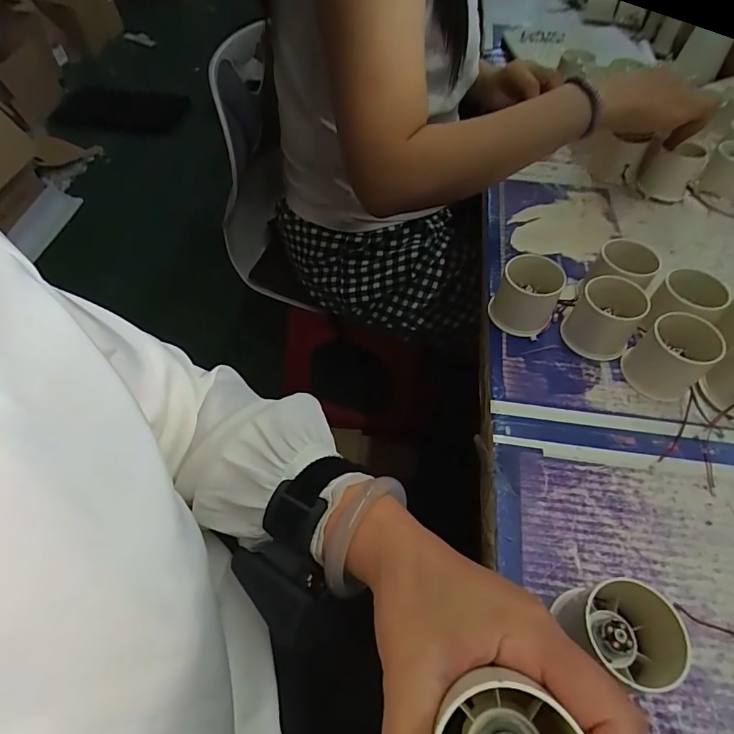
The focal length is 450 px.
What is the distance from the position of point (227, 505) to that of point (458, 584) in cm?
15.3

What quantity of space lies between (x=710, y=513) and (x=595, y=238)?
29.3 centimetres

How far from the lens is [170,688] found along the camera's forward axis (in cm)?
18.6

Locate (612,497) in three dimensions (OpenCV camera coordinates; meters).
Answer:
(0.174, 0.093, 0.322)

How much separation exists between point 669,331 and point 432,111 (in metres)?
0.386

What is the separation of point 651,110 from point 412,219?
0.297 metres

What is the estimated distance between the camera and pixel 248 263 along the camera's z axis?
0.767 m

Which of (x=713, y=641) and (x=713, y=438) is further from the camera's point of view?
(x=713, y=438)

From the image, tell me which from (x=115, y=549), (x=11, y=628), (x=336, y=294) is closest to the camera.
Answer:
(x=11, y=628)

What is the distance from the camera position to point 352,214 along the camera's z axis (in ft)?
2.038

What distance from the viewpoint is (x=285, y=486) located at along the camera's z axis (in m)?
0.270

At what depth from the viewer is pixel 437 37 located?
1.614 feet

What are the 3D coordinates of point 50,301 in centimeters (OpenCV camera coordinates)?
(-13.4, -2.8, 19.2)

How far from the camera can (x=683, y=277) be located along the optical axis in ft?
1.254

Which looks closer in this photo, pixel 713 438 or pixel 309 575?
pixel 309 575

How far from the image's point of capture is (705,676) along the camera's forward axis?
26.0 cm

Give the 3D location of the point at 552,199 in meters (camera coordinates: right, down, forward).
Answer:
(0.219, -0.197, 0.534)

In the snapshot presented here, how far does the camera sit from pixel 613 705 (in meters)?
0.152

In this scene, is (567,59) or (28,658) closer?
(28,658)

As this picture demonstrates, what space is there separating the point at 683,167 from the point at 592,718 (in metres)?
0.575

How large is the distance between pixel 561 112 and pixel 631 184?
0.540 feet

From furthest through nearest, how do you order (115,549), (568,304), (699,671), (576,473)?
(568,304) > (576,473) > (699,671) > (115,549)

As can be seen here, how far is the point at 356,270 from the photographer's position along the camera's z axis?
2.136 ft
